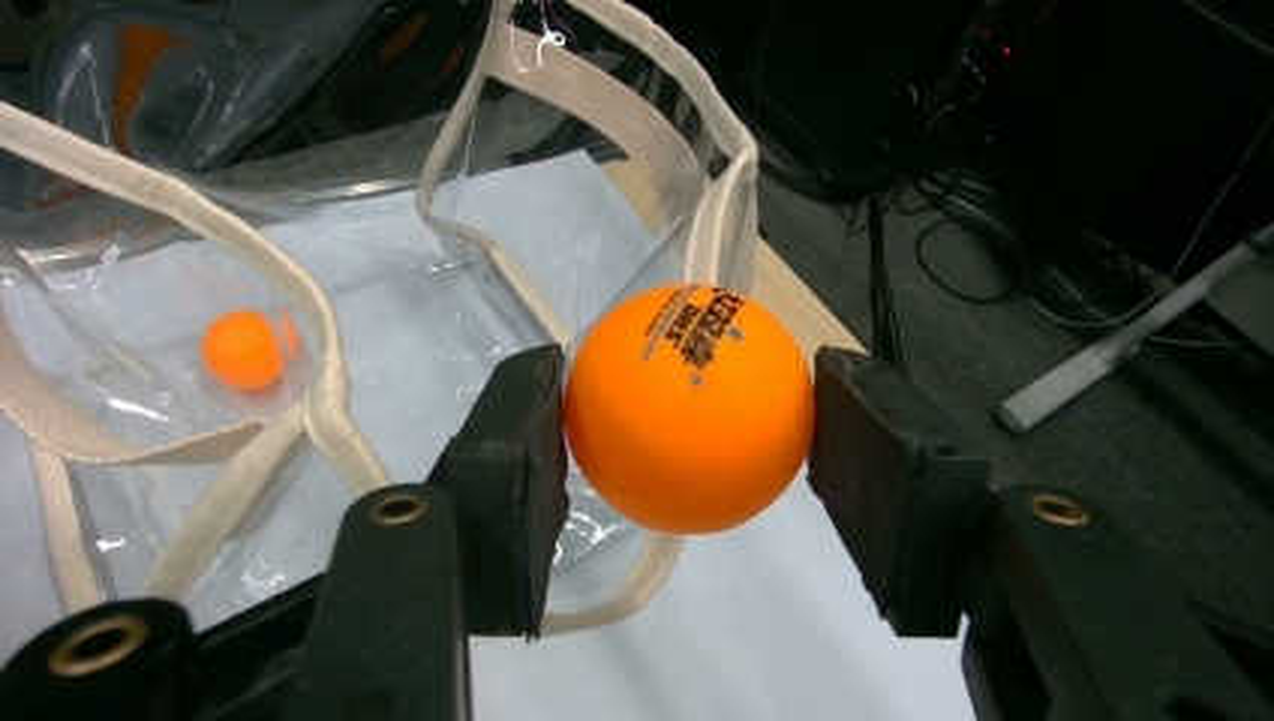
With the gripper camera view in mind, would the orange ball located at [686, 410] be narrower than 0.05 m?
Yep.
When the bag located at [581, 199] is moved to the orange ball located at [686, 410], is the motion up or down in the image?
Down.
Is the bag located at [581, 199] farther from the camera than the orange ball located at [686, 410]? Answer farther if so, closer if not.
Farther.
